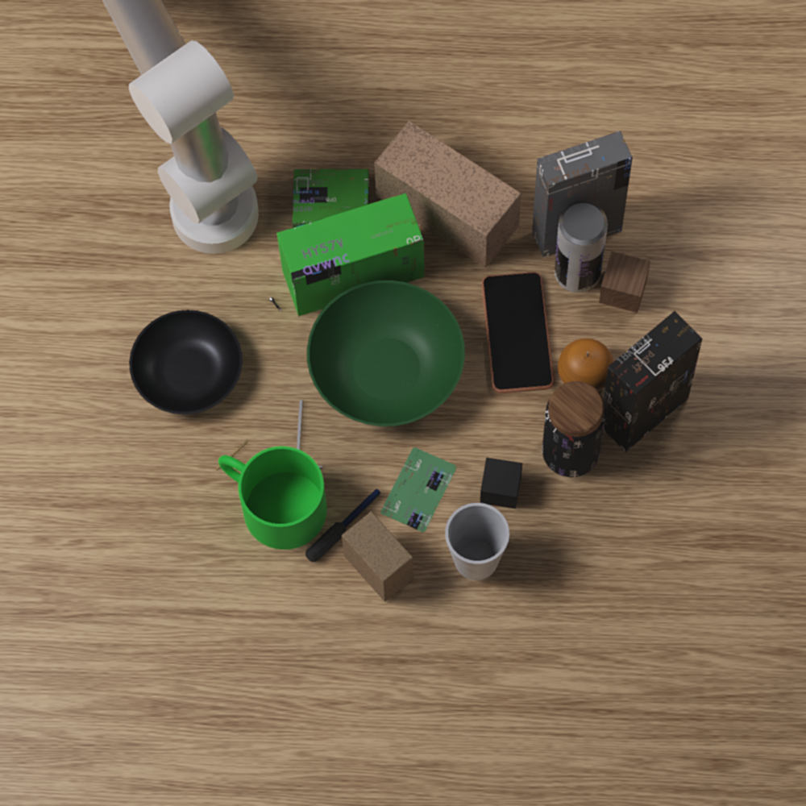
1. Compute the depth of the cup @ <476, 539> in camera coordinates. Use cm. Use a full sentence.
The z-distance from the camera to the cup @ <476, 539> is 277 centimeters.
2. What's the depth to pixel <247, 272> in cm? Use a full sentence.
The distance between the lens and pixel <247, 272> is 290 centimeters.
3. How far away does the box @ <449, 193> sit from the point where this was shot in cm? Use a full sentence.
The box @ <449, 193> lies at roughly 284 centimeters from the camera.
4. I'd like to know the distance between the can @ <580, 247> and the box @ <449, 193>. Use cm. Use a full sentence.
The segment joining the can @ <580, 247> and the box @ <449, 193> has a length of 17 centimeters.
